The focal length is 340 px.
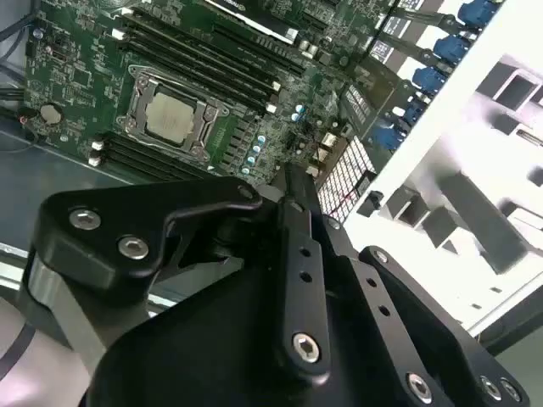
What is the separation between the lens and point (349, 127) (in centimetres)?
31.4

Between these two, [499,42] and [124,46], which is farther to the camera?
[124,46]

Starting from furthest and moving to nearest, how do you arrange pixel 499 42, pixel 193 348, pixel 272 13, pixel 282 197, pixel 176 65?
pixel 176 65 → pixel 272 13 → pixel 499 42 → pixel 282 197 → pixel 193 348

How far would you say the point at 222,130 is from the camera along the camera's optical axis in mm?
348

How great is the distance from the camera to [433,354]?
9.3 cm

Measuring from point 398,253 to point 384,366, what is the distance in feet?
1.354

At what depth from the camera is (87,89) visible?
33.0 centimetres

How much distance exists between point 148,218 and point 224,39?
0.874 feet

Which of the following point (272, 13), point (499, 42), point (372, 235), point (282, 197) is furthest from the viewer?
point (372, 235)

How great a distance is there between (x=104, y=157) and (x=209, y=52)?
0.161 metres

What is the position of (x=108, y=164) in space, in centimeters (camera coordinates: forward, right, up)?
(37.0, -18.0, 4.2)

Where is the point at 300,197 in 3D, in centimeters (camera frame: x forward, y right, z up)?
(13.5, 1.2, 0.1)

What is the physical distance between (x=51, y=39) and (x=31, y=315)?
32.2cm

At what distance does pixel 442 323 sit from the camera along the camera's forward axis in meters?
0.094

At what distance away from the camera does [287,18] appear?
28.8 centimetres

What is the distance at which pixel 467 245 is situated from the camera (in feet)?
1.412

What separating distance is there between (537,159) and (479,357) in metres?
0.375

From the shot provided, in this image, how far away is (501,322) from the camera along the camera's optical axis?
5.620ft

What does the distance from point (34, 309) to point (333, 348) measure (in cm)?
7.0

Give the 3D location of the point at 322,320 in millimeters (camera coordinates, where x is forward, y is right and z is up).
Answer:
(72, 11, -26)

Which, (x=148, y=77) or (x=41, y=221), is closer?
(x=41, y=221)

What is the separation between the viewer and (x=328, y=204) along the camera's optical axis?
295 millimetres
